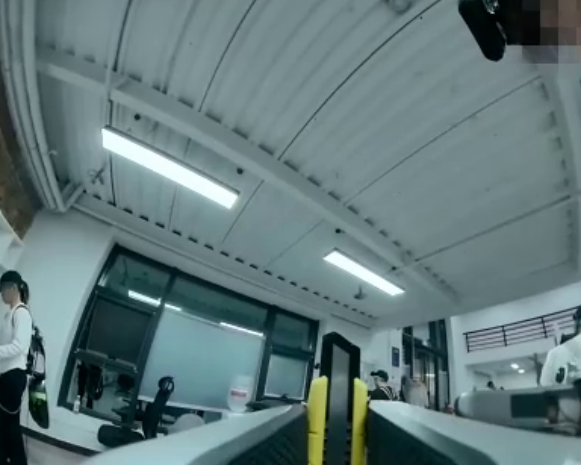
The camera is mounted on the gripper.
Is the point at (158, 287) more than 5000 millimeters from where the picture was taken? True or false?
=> False
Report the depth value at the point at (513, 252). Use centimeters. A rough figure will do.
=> 196 centimeters
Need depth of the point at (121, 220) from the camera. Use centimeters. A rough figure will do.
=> 280 centimeters
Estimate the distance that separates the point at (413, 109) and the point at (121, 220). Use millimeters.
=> 3370 millimeters
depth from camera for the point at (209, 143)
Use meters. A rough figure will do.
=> 1.69 meters
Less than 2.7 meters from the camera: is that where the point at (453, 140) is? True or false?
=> True
